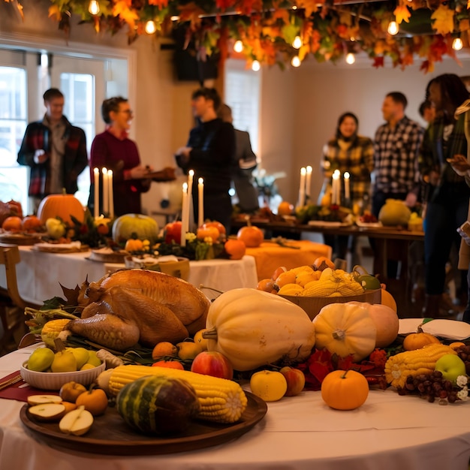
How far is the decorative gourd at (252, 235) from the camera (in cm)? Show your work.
Opposite edges: (237, 236), (264, 236)
Actual size ≈ 14.8 cm
Apparent size = 264 − 237 = 27 px
Focal length ≈ 770 px
Distance = focal length × actual size / apparent size = 770 × 14.8 / 27 = 422.1 cm
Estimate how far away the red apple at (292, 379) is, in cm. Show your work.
Opposite edges: (289, 366), (289, 396)
Actual size ≈ 6.2 cm
Apparent size = 396 − 366 = 30 px
Distance = focal length × actual size / apparent size = 770 × 6.2 / 30 = 159.1 cm
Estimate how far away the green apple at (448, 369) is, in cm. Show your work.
Opposite edges: (443, 354), (464, 375)
Actual size ≈ 6.2 cm
Apparent size = √((464 − 443)² + (375 − 354)²) = 30 px
Distance = focal length × actual size / apparent size = 770 × 6.2 / 30 = 159.1 cm
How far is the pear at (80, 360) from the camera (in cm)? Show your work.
Opposite edges: (69, 347), (80, 370)
Actual size ≈ 5.1 cm
Apparent size = √((80 − 69)² + (370 − 347)²) = 25 px
Distance = focal length × actual size / apparent size = 770 × 5.1 / 25 = 157.1 cm
